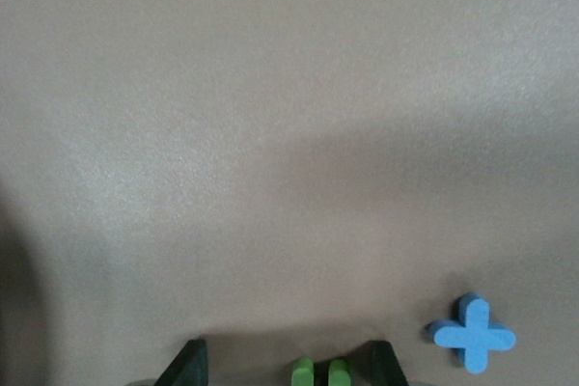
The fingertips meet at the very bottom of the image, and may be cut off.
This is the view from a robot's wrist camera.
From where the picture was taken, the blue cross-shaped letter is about fourteen centimetres away.
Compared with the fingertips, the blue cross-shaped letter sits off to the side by seven centimetres right.
